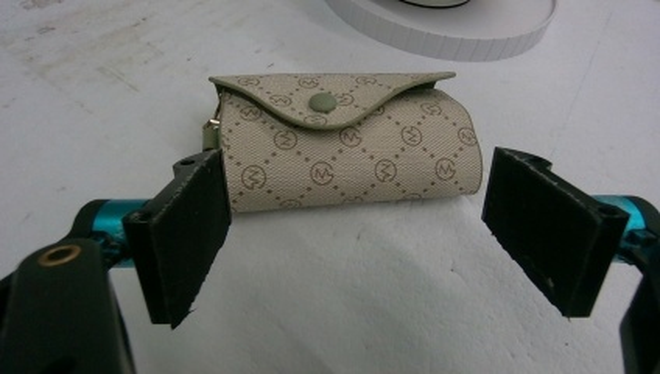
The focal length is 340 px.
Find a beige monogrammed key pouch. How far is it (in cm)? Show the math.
Position in the image: (330, 139)
Opposite edges: (204, 145), (473, 134)
Size in pixels = sqrt((473 - 204)^2 + (145 - 134)^2) = 269 px
True size ≈ 10.6 cm
Distance from the camera = focal length * true size / size in pixels = 340 * 10.6 / 269 = 13.4 cm
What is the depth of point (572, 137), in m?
0.175
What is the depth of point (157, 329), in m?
0.107
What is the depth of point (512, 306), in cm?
12.1
